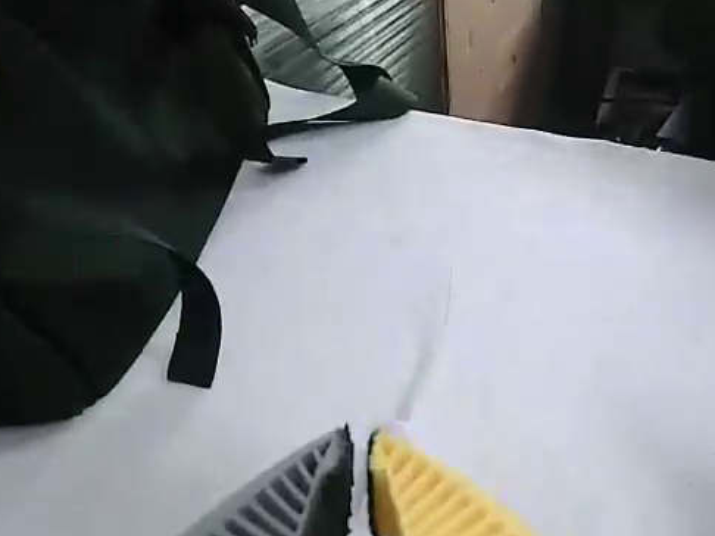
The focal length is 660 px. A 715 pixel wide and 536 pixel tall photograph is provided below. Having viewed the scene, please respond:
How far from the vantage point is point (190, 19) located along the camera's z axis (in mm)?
451

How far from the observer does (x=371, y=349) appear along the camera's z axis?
0.340 meters

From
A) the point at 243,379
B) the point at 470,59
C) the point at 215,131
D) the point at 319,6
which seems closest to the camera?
the point at 243,379

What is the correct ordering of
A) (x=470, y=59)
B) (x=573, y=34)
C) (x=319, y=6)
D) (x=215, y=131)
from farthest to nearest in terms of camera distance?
(x=573, y=34), (x=470, y=59), (x=319, y=6), (x=215, y=131)

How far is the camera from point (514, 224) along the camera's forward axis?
0.408 m

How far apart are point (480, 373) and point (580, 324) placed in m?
0.063

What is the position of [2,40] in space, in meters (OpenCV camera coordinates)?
(-0.171, -0.109, 0.339)

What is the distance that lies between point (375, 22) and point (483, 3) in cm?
19.7

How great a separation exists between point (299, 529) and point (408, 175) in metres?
0.380

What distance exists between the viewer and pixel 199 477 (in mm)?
293

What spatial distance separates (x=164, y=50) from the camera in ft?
1.441

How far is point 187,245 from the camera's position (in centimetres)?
40.5

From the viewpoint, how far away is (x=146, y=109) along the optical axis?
0.417 meters

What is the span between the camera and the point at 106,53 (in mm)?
406

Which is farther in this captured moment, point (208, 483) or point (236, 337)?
point (236, 337)

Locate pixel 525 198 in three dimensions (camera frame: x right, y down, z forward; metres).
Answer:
(0.110, -0.046, 0.428)

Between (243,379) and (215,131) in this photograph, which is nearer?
(243,379)

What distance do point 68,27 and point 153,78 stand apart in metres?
0.055

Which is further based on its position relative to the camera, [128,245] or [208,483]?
[128,245]

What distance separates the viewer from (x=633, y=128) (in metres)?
1.517

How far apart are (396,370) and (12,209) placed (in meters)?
0.188

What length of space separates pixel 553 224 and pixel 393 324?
128mm

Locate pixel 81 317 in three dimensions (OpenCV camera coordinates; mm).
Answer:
(-130, 24, 324)
